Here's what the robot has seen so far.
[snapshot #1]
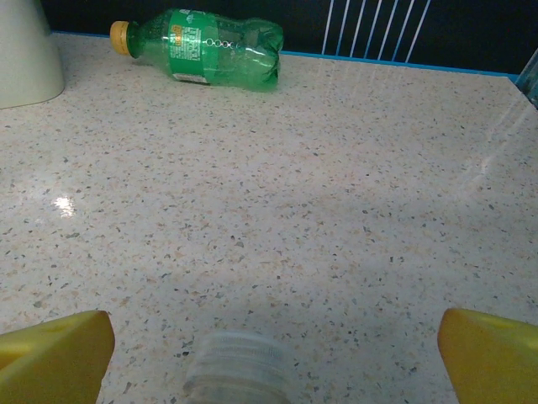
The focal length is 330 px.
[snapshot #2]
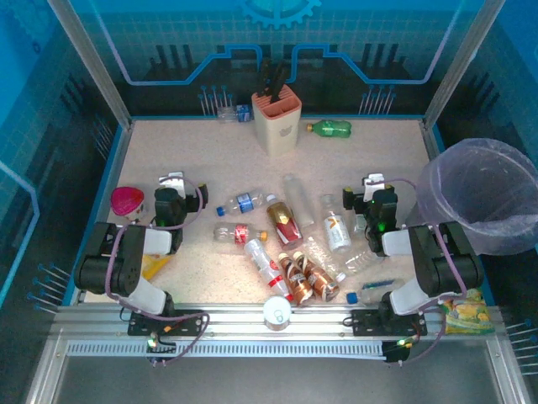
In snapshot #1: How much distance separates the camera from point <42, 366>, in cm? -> Approx. 6.7 cm.
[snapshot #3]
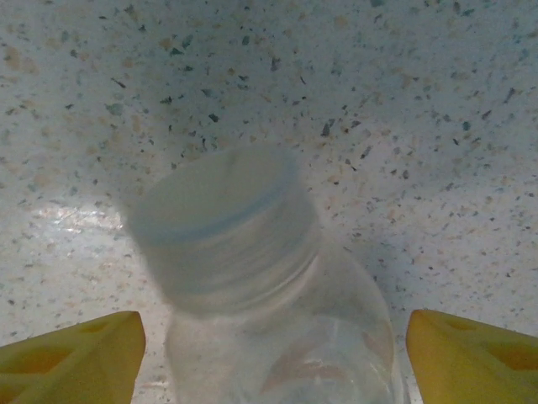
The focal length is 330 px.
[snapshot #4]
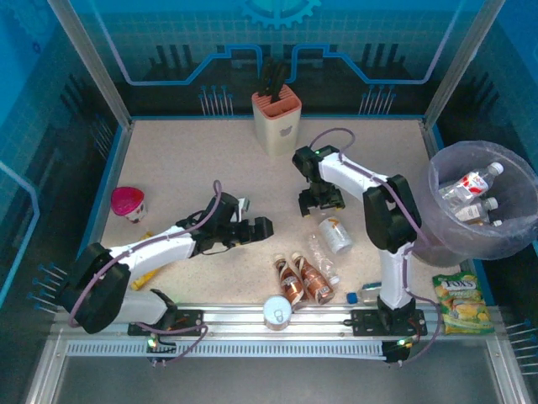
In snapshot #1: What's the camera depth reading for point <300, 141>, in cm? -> Approx. 27.9 cm.
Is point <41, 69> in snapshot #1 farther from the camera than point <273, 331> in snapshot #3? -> Yes.
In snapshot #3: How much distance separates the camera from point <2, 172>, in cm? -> Approx. 9.6 cm.
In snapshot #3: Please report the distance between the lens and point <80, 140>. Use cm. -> Approx. 9.4 cm.
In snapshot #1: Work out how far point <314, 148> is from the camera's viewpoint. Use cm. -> Approx. 27.4 cm.
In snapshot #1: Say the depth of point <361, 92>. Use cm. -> Approx. 34.5 cm.
